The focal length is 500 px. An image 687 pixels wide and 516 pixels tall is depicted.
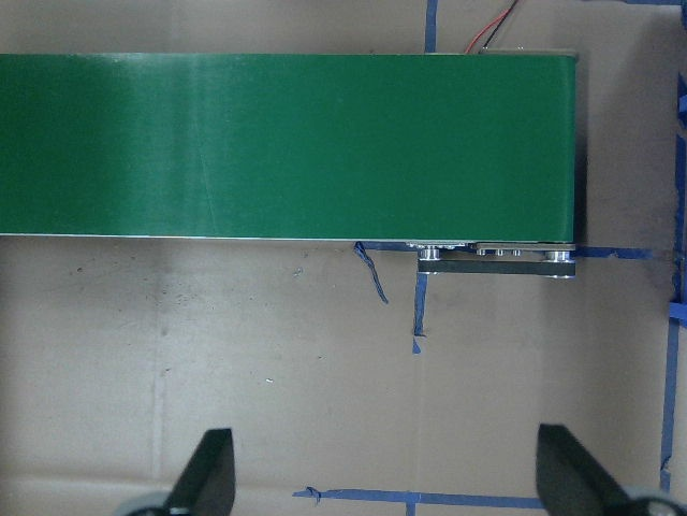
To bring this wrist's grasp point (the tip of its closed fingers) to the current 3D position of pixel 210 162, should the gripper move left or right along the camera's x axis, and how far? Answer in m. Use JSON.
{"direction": "left", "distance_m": 0.121}

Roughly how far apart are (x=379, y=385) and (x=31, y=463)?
13.82 inches

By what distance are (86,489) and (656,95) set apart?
0.66 metres

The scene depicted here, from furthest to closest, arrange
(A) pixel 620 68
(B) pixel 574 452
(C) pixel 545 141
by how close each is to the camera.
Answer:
(A) pixel 620 68 > (C) pixel 545 141 > (B) pixel 574 452

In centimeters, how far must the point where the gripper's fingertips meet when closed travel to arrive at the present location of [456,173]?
28.1

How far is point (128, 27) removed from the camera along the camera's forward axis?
47.6 cm

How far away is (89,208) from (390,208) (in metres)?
0.24

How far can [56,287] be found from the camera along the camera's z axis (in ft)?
1.58

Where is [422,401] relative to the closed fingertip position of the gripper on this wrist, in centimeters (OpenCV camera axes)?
(6.1, 7.9, 31.5)

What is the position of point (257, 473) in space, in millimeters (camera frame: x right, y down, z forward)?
(-85, 208, 481)

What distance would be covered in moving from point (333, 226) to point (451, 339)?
16.7 cm

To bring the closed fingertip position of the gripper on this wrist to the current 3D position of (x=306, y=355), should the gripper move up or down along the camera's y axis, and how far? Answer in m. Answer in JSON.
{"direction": "down", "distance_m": 0.035}

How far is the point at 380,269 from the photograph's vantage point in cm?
47.4

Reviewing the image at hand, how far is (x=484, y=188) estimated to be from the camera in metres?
0.40

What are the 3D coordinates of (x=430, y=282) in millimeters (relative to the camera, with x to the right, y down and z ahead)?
(81, 23, 472)

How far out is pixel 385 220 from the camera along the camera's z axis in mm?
400

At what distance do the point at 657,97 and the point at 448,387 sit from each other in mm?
334

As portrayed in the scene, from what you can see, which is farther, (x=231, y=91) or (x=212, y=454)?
(x=231, y=91)

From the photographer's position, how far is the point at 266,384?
47.9 centimetres

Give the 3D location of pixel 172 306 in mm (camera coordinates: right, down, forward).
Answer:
(-167, 47, 480)

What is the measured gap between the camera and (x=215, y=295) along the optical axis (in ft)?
1.57

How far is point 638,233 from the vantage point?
46.5 cm

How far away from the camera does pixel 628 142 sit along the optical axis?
1.522 feet

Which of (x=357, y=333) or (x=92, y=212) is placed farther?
(x=357, y=333)

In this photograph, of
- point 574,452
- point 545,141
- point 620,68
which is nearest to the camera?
point 574,452

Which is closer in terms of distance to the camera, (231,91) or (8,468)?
(231,91)

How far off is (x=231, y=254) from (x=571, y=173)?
0.31 meters
